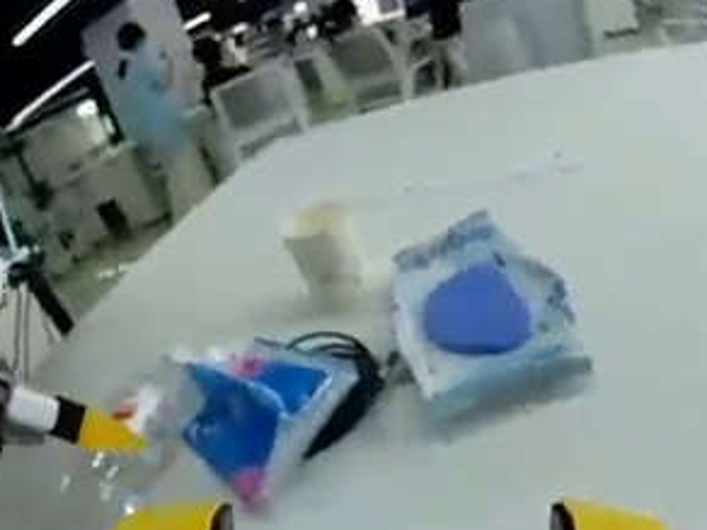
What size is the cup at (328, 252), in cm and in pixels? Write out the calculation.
True span: about 9.9 cm
Endpoints: (308, 206), (350, 301)
Span in the image = sqrt((350 - 308)^2 + (301 - 206)^2) = 104 px
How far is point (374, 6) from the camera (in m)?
3.38
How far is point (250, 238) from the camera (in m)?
0.72
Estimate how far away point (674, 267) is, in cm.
35.1
